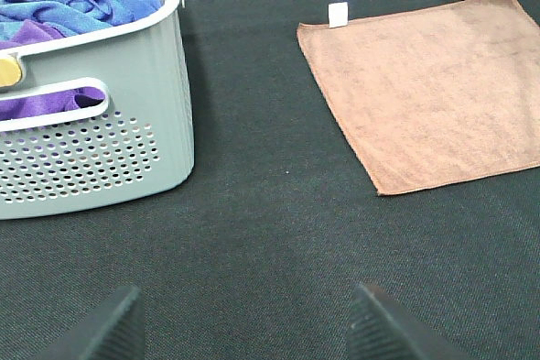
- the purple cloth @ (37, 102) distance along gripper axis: 0.275 m
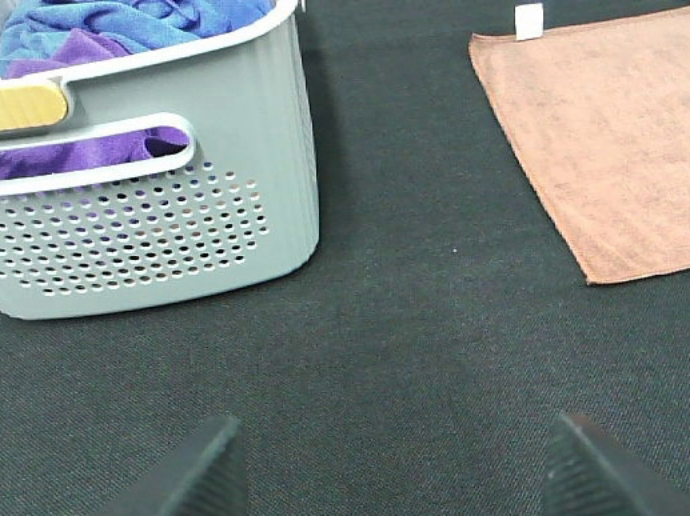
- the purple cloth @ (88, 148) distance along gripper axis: 0.275 m
